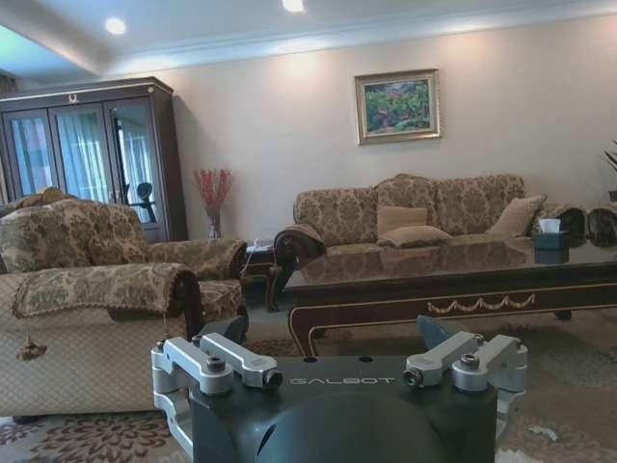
What's the distance from my viewpoint to point (579,355)? Tell me briefly.
Approximately 1.85 m.
Are the camera and point (593,388) separated by more than 3 m?
No.
If I'm looking through this camera, how far away is point (371,280)? Answer in a sentence.
It's 1.63 m away.
